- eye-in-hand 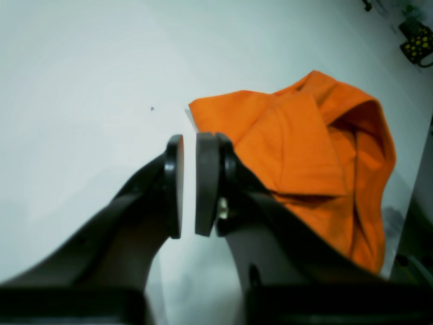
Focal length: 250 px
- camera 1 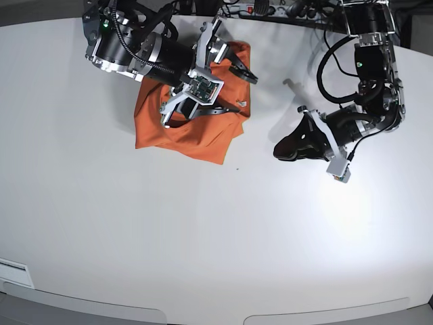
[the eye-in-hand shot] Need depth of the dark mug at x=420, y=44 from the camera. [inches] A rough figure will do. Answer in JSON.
{"value_in": 29}
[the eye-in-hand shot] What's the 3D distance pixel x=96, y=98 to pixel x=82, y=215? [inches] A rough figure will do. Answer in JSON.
{"value_in": 4}
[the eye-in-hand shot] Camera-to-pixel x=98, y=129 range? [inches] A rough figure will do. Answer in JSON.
{"value_in": 7}
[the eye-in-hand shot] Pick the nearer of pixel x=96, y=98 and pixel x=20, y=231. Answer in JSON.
{"value": "pixel x=20, y=231"}
